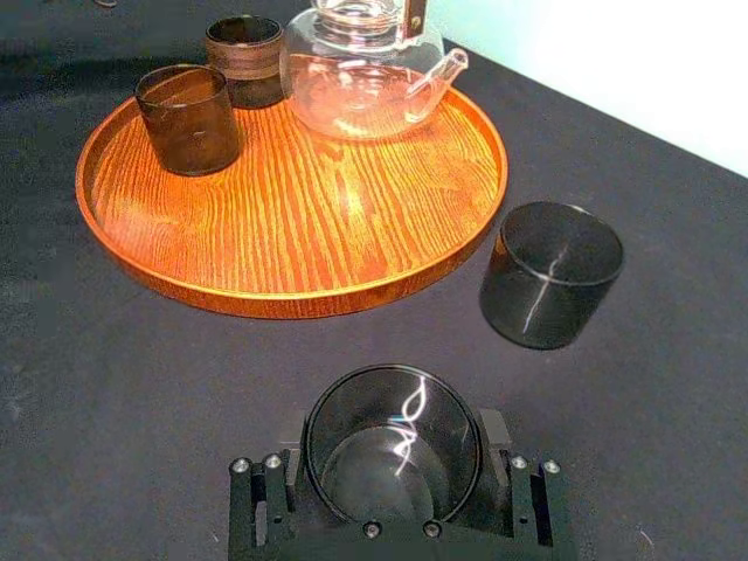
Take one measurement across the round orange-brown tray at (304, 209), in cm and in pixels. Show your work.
Physical size ≈ 28.8 cm
Edges: (82, 213), (503, 199)
Size in pixels = √((503 - 82)² + (213 - 199)²) = 421 px
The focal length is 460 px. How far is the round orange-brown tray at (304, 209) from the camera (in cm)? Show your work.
Distance = focal length × physical size / size in pixels = 460 × 28.8 / 421 = 31.5 cm
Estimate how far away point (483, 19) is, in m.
0.522
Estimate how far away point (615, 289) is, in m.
0.298
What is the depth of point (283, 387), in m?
0.243
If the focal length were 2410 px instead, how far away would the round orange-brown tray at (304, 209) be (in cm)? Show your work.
Distance = focal length × physical size / size in pixels = 2410 × 28.8 / 421 = 164.9 cm
